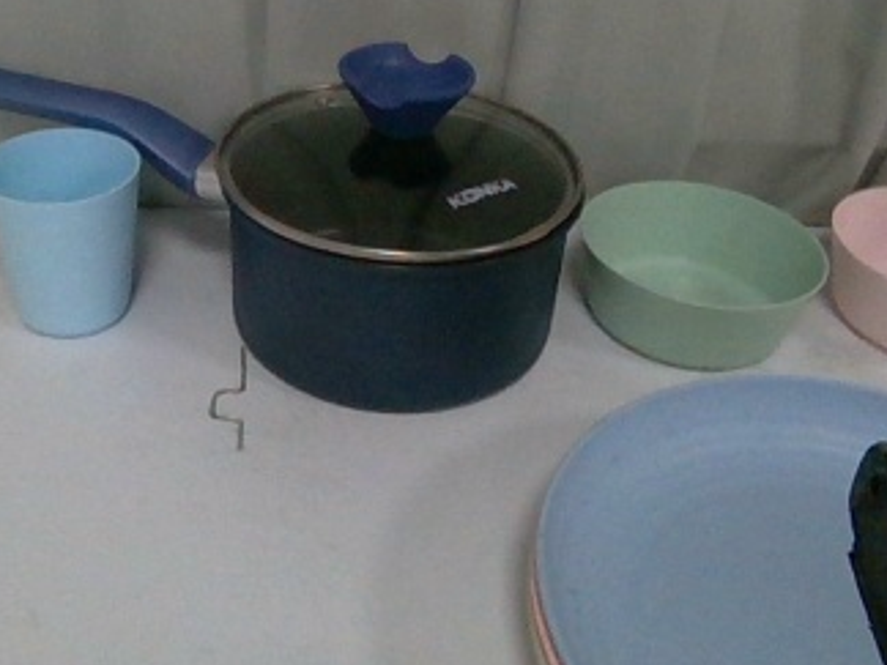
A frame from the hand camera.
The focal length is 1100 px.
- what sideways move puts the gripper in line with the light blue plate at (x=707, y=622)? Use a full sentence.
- The left/right displacement of the light blue plate at (x=707, y=622) relative to the tool tip is 14 cm right.
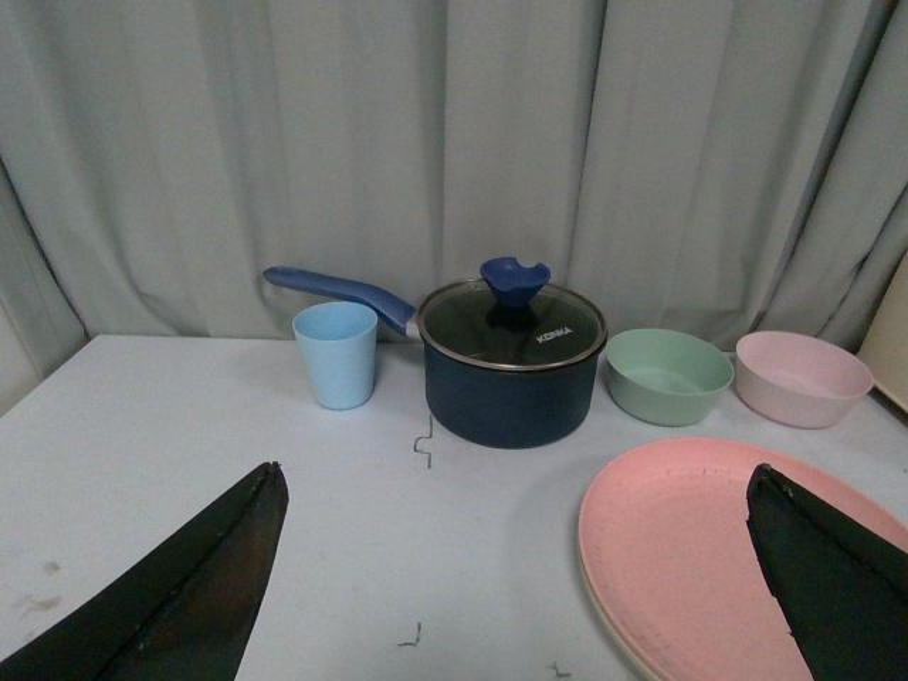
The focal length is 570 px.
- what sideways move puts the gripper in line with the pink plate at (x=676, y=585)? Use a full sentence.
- The left/right displacement of the pink plate at (x=676, y=585) relative to the tool tip is 14 cm right.
